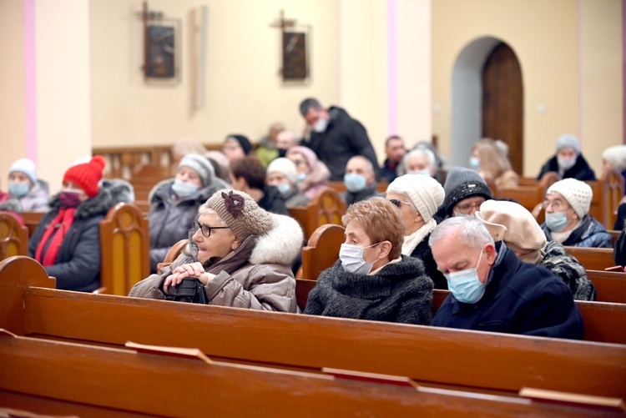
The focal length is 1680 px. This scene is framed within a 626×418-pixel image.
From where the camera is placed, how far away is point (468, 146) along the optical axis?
92.5 ft

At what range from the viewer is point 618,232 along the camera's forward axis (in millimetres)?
9827

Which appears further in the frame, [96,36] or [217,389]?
[96,36]

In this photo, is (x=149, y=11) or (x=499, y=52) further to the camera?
(x=499, y=52)

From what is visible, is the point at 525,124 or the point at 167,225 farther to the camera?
the point at 525,124

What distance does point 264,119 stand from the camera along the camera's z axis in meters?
25.7

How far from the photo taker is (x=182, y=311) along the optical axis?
586 centimetres

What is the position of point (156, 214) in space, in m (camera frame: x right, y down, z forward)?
(-1.09, 0.03, 11.63)

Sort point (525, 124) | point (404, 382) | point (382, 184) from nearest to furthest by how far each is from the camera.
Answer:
point (404, 382), point (382, 184), point (525, 124)

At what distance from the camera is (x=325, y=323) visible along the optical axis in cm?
534

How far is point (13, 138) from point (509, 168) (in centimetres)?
479

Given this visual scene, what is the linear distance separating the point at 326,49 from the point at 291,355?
70.5ft

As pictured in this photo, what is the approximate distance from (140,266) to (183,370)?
237 inches

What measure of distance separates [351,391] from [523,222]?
2.54 meters

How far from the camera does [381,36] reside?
21071 mm

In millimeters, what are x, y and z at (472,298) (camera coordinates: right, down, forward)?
(557, 313, 5877)

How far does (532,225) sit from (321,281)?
961 millimetres

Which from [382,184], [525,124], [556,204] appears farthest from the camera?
[525,124]

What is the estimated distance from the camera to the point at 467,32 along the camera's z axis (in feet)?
87.5

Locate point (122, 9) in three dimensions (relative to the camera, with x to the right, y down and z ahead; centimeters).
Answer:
(-254, -266, 2233)

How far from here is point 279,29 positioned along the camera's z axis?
25.7 meters

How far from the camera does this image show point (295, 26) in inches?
1023

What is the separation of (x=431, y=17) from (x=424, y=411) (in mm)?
23347
